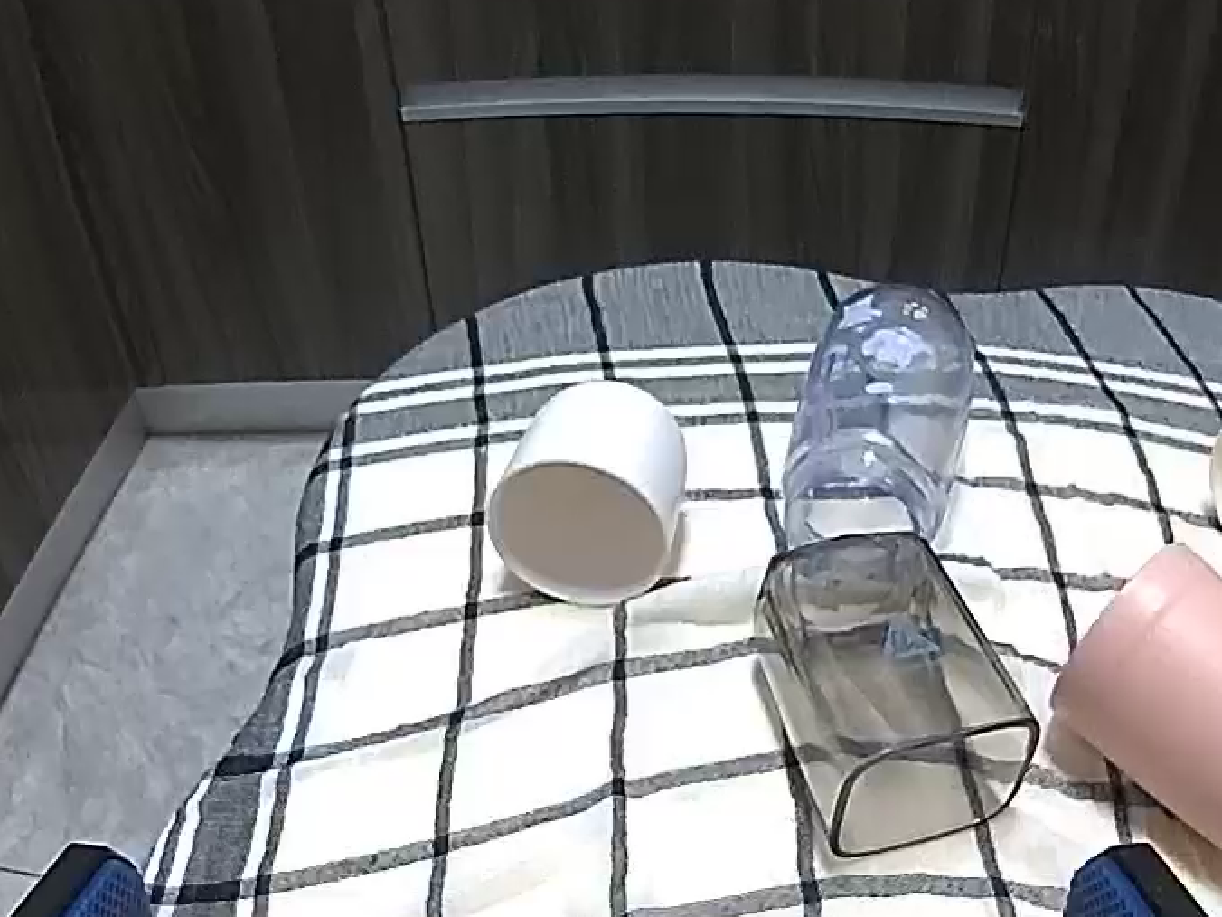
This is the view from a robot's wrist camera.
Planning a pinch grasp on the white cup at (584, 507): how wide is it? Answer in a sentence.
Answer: Measured across, the white cup at (584, 507) comes to 6.2 cm.
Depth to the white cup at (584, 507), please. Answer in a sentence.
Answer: The camera depth at the white cup at (584, 507) is 39.5 cm.
